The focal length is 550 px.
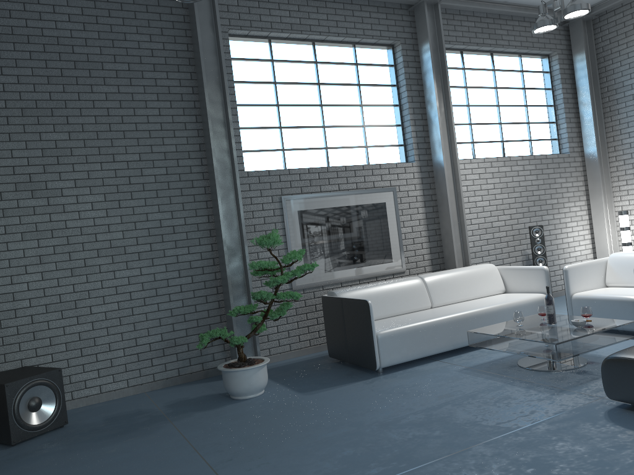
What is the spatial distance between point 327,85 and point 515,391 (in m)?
4.04

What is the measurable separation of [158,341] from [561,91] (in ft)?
21.5

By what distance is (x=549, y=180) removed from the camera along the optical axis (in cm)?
775

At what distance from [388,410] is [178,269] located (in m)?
2.56

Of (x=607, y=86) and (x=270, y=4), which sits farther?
(x=607, y=86)

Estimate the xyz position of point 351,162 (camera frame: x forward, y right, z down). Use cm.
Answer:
(651, 41, -89)

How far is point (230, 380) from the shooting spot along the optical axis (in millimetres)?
4458

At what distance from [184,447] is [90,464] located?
578 millimetres

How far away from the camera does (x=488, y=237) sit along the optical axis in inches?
282

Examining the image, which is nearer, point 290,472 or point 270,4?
point 290,472

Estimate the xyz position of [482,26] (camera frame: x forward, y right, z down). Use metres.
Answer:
(7.31, 2.20, -2.82)

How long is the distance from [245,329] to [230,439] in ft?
6.01

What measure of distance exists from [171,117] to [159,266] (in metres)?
1.46

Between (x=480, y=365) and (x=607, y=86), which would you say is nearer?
(x=480, y=365)

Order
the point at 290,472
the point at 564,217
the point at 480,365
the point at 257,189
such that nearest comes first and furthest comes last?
the point at 290,472
the point at 480,365
the point at 257,189
the point at 564,217

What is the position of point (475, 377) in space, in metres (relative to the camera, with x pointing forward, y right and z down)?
(4.31, 1.24, 1.10)

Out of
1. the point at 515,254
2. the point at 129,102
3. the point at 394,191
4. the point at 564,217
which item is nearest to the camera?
the point at 129,102

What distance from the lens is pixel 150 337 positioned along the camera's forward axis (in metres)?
5.17

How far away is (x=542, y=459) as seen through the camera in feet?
9.05

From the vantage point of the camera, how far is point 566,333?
4120mm

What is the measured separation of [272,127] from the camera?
605 cm

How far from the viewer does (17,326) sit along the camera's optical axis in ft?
15.3

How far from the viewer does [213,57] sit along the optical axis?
537 cm
